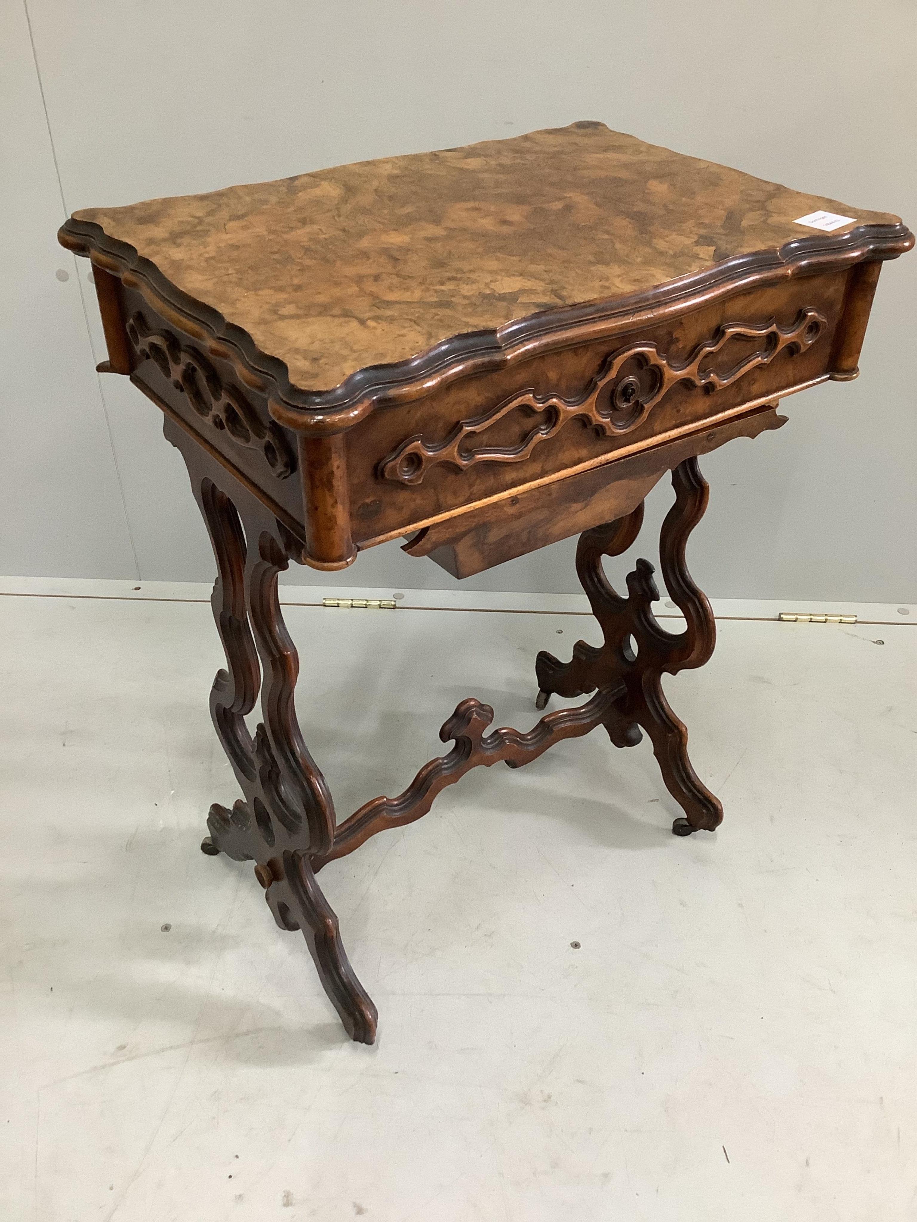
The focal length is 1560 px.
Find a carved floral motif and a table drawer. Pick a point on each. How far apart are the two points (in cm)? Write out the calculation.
Carved floral motif: at (603, 396), depth: about 117.7 cm
Table drawer: at (586, 403), depth: about 116.3 cm
Difference across the image: about 1.6 cm
Depth difference = 117.7 - 116.3 = 1.4 cm
Straight-line distance = sqrt(difference across the image^2 + depth difference^2) = sqrt(1.6^2 + 1.4^2) = 2.1 cm
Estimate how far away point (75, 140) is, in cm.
169.7
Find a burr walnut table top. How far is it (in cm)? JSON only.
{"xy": [450, 245], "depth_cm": 120.8}
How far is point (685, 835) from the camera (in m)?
1.659
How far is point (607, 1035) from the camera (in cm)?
144.1
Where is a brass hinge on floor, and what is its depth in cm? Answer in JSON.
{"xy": [814, 617], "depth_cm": 203.4}
